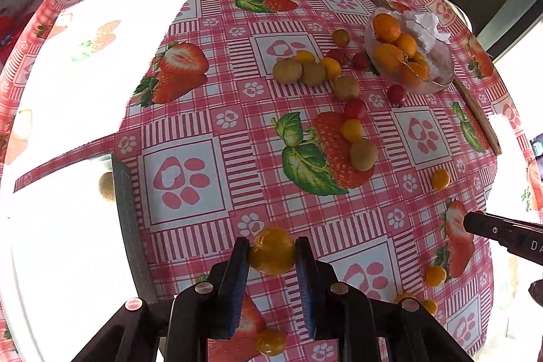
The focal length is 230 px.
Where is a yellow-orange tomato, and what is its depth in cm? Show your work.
Pixel: (271, 250)
Opposite edges: (268, 275), (278, 227)
Size in the image = √((278 - 268)² + (275 - 227)²) = 49 px
Actual size ≈ 2.5 cm
Distance from the camera = focal length · actual size / size in the image = 230 · 2.5 / 49 = 11.7 cm
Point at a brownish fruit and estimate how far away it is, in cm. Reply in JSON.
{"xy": [106, 186], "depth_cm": 15.3}
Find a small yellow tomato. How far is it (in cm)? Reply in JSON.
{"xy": [270, 341], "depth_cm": 14.4}
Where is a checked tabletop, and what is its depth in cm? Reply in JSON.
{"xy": [202, 107], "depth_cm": 20.1}
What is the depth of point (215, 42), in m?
0.22
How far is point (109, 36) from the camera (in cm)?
21.7
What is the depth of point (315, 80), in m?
0.20
